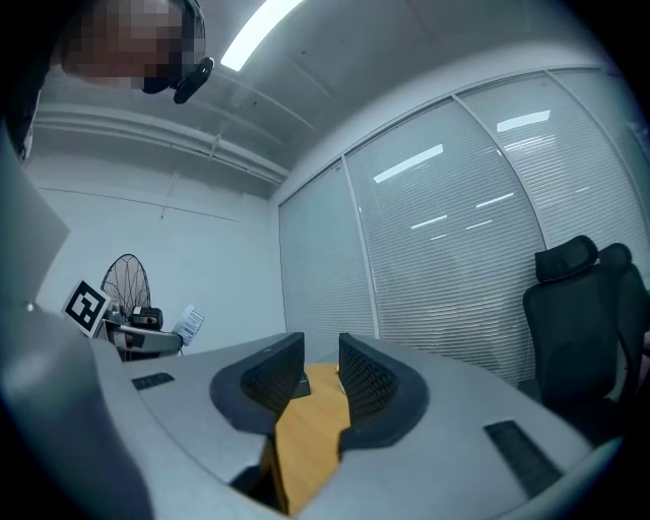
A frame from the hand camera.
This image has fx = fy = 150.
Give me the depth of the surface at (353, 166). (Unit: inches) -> 49.2in.
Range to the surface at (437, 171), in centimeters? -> 78.1cm.
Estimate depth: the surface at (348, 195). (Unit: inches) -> 49.7in.
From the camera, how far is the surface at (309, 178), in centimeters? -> 162.8cm.
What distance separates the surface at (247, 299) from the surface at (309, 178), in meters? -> 1.554m.
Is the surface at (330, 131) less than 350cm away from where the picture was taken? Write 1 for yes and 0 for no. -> 1
